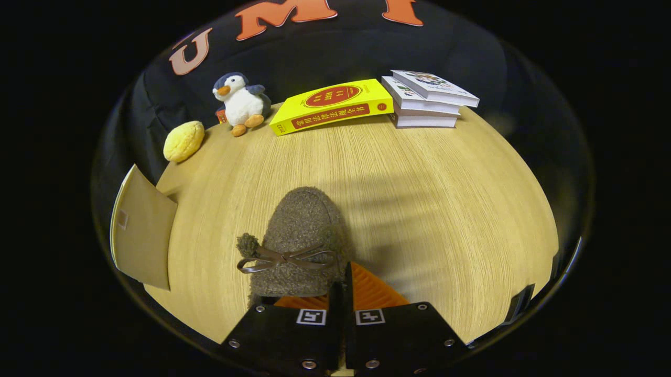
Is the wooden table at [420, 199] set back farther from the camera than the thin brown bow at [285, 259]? yes
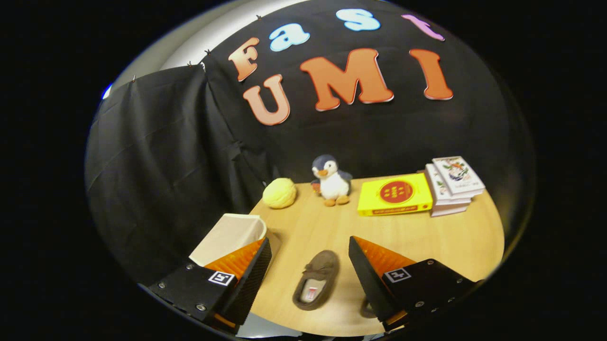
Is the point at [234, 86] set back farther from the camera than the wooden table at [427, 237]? yes
